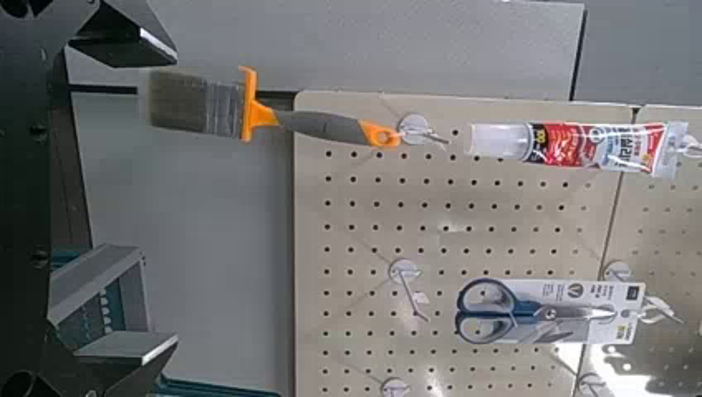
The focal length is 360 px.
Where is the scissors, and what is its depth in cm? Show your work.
Pixel: (485, 318)
Opposite edges: (459, 310), (615, 310)
Size in pixels = 615 - 459 = 156 px
Real size ≈ 17.3 cm
Depth = focal length · real size / size in pixels = 360 · 17.3 / 156 = 39.9 cm
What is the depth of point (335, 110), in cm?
40.2
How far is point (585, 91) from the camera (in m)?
0.430
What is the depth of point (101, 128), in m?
0.416
